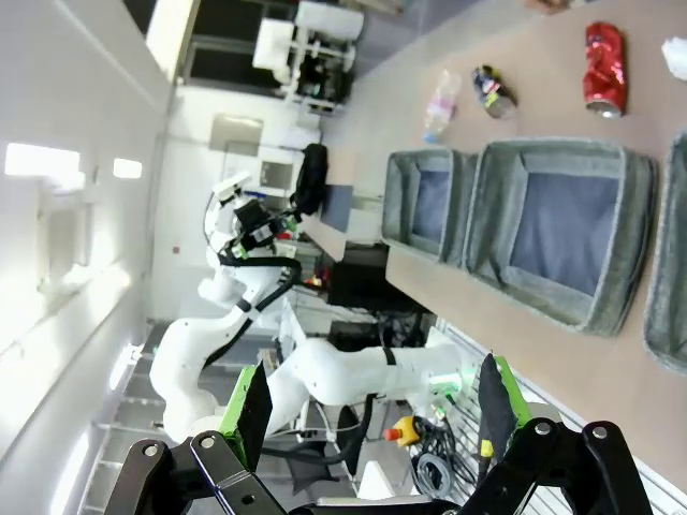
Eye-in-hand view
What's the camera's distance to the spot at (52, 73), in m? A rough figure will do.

Approx. 1.82 metres

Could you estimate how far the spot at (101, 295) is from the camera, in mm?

Approx. 3403 millimetres

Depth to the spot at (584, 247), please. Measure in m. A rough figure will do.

Approx. 0.46 metres

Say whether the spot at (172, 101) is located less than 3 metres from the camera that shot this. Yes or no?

No

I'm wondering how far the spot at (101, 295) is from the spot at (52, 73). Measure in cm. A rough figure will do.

Approx. 226 centimetres

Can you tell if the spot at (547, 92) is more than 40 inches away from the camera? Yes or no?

No

